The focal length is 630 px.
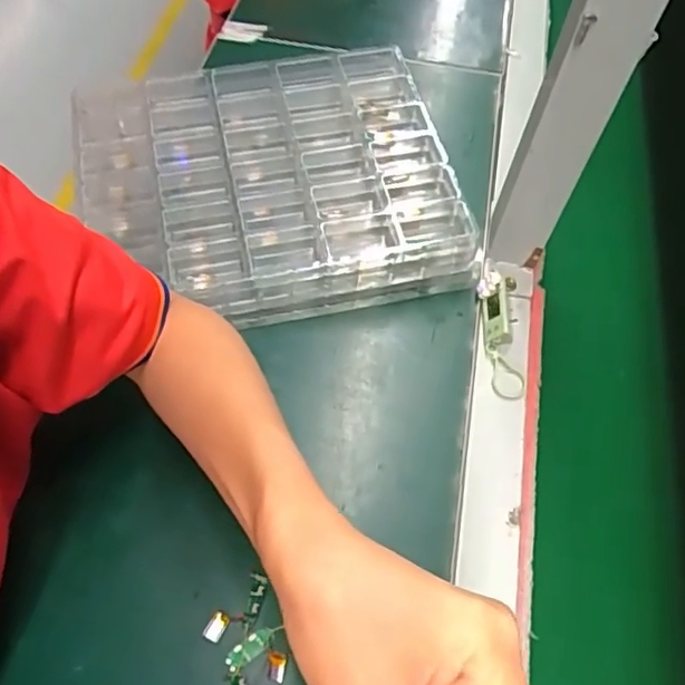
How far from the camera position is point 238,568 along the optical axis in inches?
15.26

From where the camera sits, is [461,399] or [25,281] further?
[461,399]

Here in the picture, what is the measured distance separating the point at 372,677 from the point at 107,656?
231 mm

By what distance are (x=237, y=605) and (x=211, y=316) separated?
0.173 meters

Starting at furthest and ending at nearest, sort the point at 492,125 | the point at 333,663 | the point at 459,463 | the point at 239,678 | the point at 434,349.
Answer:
the point at 492,125, the point at 434,349, the point at 459,463, the point at 239,678, the point at 333,663

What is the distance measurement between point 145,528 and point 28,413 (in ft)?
0.349

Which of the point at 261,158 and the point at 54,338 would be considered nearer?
the point at 54,338

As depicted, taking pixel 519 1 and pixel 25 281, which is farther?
pixel 519 1

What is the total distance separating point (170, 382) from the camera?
0.359 meters

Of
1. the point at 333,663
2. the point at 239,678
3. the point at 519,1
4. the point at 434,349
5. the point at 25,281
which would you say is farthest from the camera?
the point at 519,1

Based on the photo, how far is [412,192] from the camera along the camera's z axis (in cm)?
52.8

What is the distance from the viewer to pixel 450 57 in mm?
665

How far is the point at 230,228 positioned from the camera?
493 millimetres

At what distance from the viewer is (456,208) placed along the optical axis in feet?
1.621

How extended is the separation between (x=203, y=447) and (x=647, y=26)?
1.079ft

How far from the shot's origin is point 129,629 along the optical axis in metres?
0.370

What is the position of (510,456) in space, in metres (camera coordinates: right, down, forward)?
(0.115, 0.078, 0.434)

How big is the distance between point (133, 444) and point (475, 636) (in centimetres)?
27.9

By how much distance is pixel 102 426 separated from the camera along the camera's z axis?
414 millimetres

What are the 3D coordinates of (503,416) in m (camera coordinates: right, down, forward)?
(0.114, 0.053, 0.450)

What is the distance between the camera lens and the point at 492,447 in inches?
17.16

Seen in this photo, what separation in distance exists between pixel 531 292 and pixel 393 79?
0.228 metres

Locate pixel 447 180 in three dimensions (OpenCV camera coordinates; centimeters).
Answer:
(8.5, -13.1, 51.3)
